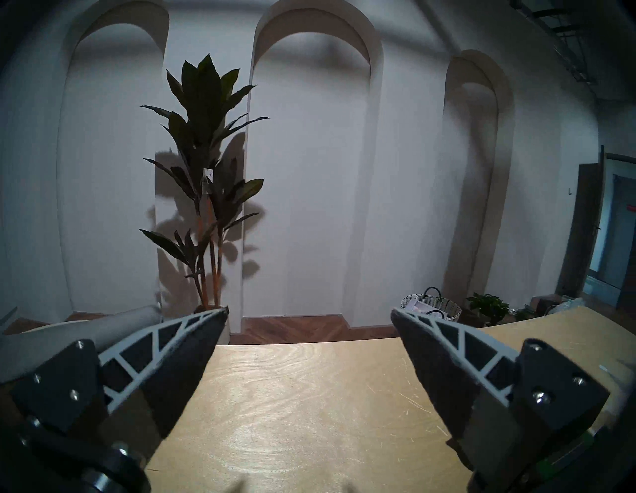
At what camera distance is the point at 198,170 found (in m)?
1.109

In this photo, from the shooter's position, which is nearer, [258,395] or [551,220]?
[258,395]

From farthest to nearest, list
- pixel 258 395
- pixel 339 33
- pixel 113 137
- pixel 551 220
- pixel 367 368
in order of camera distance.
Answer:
pixel 551 220 → pixel 339 33 → pixel 113 137 → pixel 367 368 → pixel 258 395

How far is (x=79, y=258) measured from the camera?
1.391 metres

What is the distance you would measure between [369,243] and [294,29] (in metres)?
1.514

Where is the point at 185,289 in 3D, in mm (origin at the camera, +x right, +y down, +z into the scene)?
(-796, 276, 1443)

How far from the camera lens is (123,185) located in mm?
1361

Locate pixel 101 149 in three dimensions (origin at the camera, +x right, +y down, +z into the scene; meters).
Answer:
(-1.314, -0.595, 1.270)

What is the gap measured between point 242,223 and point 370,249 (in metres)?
0.878

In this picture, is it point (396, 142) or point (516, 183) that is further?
point (516, 183)

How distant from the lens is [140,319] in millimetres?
1299

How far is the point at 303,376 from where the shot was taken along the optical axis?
314 mm

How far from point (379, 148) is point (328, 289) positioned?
108.7cm

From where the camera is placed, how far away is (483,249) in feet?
6.820

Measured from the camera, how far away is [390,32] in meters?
1.335

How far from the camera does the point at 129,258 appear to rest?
1476 mm

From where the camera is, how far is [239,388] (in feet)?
0.929

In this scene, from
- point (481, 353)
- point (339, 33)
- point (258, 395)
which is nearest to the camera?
point (481, 353)

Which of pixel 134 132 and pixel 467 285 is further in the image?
pixel 467 285

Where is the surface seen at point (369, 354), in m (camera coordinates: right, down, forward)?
(0.089, 0.172, 0.370)

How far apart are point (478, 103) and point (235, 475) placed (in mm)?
2618

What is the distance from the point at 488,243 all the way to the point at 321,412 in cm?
237.0

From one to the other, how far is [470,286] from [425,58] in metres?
1.989
